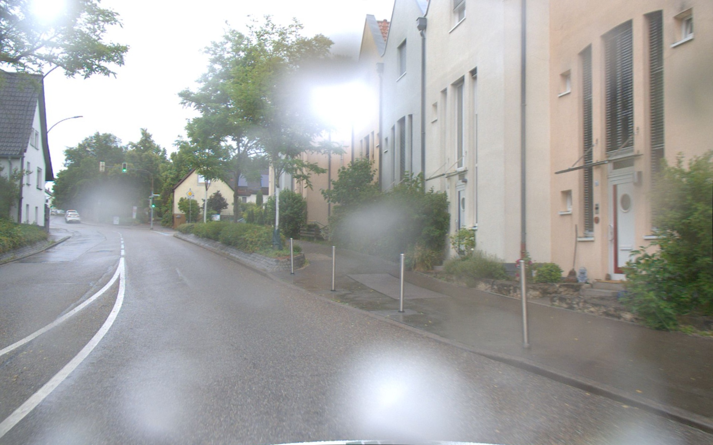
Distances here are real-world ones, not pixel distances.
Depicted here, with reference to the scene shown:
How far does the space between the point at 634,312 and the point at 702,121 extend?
3.40m

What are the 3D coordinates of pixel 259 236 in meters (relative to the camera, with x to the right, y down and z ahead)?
(-3.51, 0.59, 20.47)

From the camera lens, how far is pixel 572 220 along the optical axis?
13.5 metres

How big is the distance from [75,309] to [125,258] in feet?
42.6

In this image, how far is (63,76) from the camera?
57.6 ft

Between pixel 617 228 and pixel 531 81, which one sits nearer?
pixel 617 228

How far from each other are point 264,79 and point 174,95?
29.6 ft

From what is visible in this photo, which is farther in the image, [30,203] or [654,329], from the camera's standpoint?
[30,203]

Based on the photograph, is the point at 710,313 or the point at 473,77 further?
the point at 473,77

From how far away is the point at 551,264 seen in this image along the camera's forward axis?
41.8 ft

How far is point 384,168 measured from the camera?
24.4 metres

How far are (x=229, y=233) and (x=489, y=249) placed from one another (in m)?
12.0

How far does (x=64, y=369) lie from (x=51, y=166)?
38.0m

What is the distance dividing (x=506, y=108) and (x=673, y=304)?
22.8ft

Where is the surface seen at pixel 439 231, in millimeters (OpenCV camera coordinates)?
(2162, 344, 16803)

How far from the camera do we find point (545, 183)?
1429 centimetres

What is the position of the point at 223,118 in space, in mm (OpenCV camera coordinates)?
(-5588, -3874, 24178)

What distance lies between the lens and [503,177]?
14.2 meters

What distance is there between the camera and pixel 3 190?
1271 inches

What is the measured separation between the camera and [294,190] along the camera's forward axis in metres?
36.9

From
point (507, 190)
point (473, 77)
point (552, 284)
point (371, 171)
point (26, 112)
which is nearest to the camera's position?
point (552, 284)

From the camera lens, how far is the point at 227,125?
2448 cm

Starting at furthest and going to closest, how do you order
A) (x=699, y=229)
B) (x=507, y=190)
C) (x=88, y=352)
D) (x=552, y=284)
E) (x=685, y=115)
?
(x=507, y=190) → (x=552, y=284) → (x=685, y=115) → (x=699, y=229) → (x=88, y=352)
